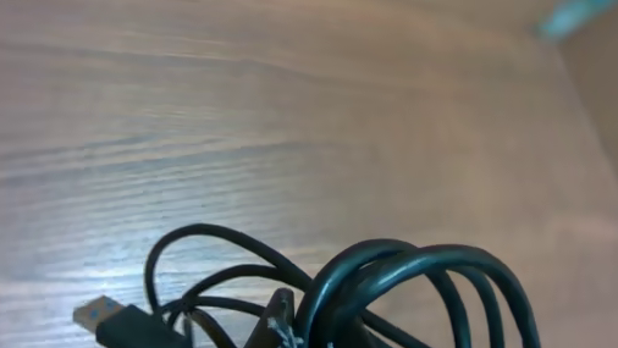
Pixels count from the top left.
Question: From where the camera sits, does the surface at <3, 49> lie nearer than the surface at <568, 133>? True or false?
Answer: true

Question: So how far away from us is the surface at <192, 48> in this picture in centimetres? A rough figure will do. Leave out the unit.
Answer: 44

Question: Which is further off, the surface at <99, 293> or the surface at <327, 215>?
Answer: surface at <327, 215>

